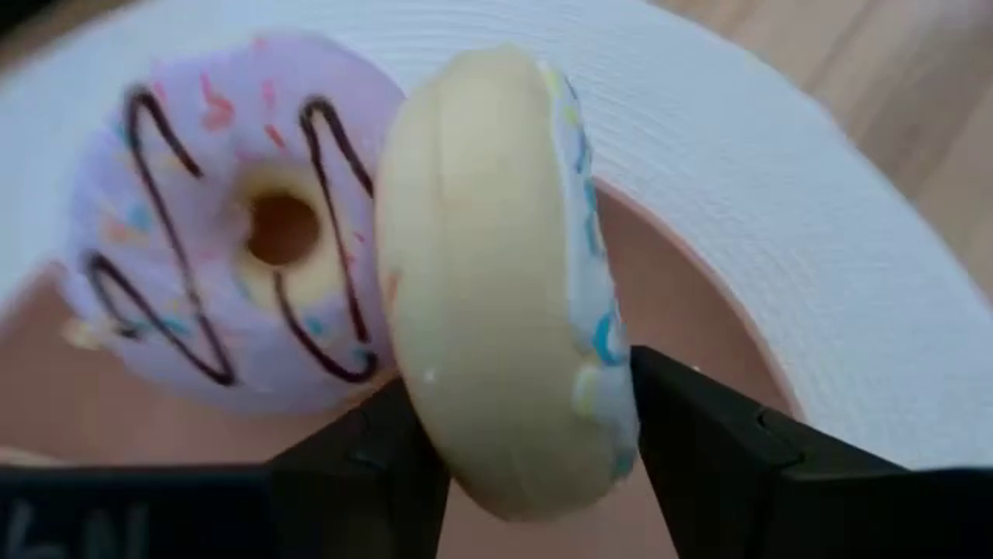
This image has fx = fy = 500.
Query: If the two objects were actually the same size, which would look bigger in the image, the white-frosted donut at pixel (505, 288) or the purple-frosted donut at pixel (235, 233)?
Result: the white-frosted donut
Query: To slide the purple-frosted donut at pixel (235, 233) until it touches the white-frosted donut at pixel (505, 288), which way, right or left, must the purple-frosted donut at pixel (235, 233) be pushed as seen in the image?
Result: right
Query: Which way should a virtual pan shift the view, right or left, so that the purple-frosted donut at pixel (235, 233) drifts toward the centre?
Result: left
